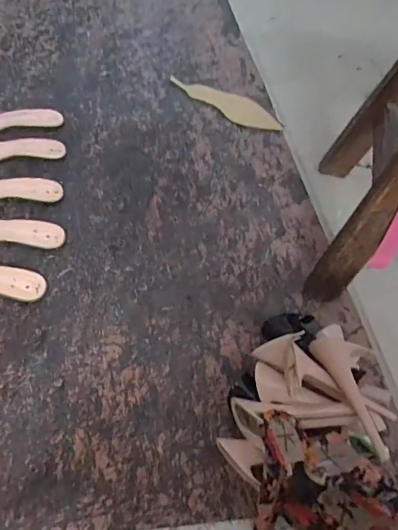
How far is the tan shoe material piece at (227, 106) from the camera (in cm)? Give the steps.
Edges: (173, 83), (274, 117)
Actual span ≈ 22.8 cm
Apparent span = √((274 - 173)² + (117 - 83)²) = 107 px
Focal length ≈ 420 px
Depth = focal length × actual span / apparent span = 420 × 22.8 / 107 = 89.5 cm
